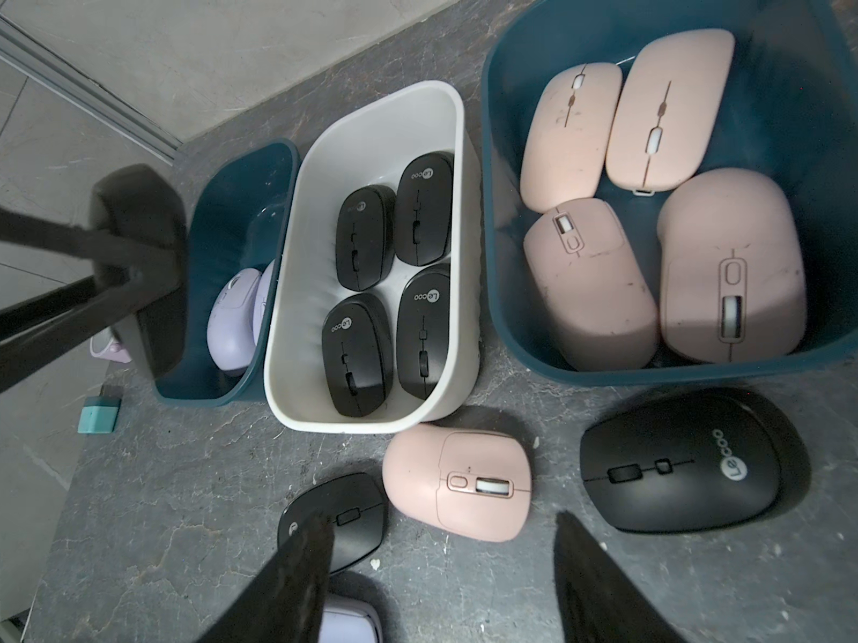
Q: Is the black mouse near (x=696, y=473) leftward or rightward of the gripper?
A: That's right.
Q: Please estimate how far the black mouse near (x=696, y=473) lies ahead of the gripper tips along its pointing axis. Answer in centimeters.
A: 5.9 centimeters more.
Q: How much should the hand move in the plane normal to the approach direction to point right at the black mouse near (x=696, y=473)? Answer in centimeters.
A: It's 11.6 centimeters to the right and 4.6 centimeters down.
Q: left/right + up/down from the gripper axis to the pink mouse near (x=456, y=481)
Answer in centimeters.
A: The in-plane displacement from the gripper axis to the pink mouse near (x=456, y=481) amounts to 0.5 centimeters to the right and 8.6 centimeters down.
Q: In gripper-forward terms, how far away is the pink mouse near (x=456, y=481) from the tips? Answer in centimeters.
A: Roughly 8.9 centimeters ahead of the tips.
